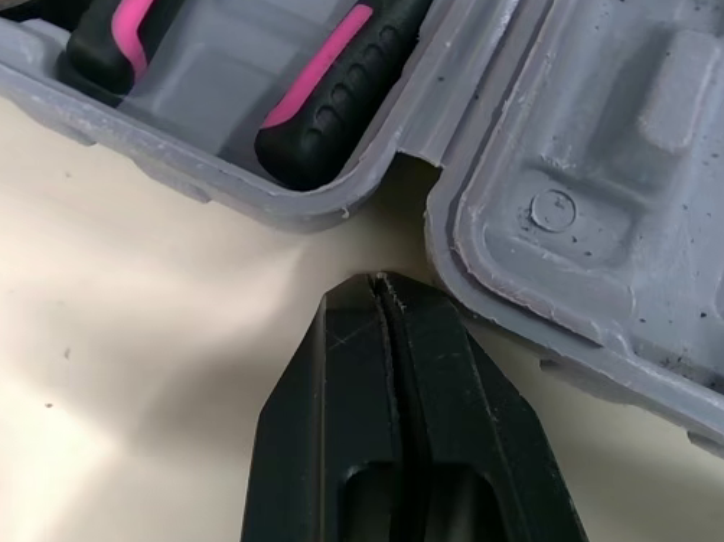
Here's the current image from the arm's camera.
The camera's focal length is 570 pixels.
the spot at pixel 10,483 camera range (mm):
92
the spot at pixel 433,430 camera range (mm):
60
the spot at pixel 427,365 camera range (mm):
67
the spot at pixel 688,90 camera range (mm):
99
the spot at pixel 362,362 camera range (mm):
67
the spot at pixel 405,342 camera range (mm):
72
